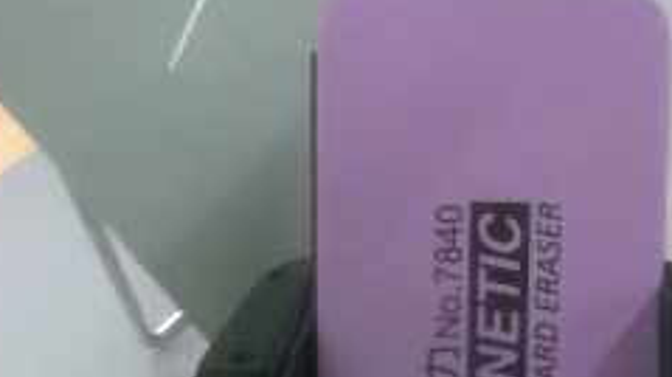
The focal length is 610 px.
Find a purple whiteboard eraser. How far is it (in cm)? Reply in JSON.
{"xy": [490, 77], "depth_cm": 7.6}
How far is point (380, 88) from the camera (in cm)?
7.5
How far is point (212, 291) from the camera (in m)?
0.135
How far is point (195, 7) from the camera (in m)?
0.122
